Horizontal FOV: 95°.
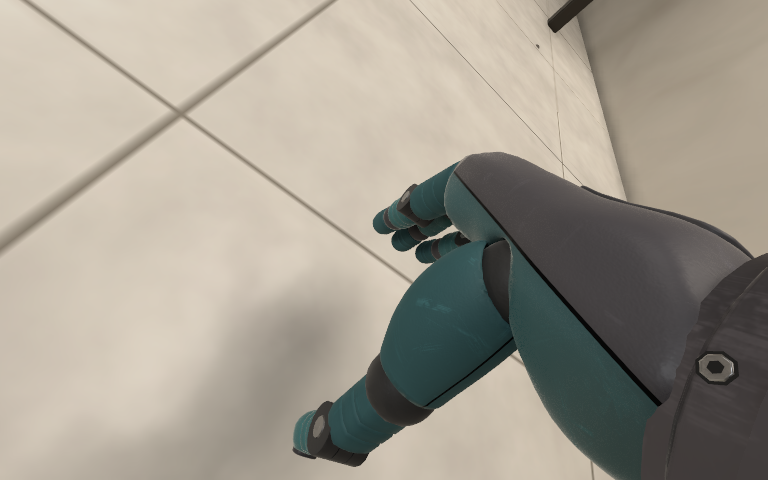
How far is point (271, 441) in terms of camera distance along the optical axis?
200 mm

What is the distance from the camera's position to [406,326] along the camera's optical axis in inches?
3.54

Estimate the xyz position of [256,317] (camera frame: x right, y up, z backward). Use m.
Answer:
(-0.081, -0.049, -0.223)

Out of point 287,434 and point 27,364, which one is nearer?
point 27,364

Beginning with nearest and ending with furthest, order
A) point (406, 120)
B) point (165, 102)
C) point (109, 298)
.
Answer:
point (109, 298), point (165, 102), point (406, 120)

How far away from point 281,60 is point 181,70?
10.1 centimetres

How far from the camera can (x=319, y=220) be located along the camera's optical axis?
285 millimetres

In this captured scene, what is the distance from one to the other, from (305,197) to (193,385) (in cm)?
15.4

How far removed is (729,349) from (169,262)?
0.23 m

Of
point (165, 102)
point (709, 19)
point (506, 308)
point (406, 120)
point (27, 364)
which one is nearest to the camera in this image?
point (506, 308)

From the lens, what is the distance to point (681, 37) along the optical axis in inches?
45.24

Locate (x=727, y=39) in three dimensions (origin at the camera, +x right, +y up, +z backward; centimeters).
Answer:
(96.5, 56.3, -98.7)

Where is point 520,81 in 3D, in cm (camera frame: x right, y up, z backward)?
(30.7, 35.6, -78.9)

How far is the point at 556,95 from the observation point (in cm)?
93.7

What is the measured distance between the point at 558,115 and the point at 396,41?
0.55m

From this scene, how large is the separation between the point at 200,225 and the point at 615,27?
77.46 inches

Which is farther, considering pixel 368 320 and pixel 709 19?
pixel 709 19

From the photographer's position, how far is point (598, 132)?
3.488 feet

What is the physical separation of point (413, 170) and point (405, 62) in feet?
0.64

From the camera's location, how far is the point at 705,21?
3.621 ft

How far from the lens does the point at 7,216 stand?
171 mm

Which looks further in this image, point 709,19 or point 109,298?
point 709,19

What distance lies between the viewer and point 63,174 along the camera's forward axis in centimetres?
19.2
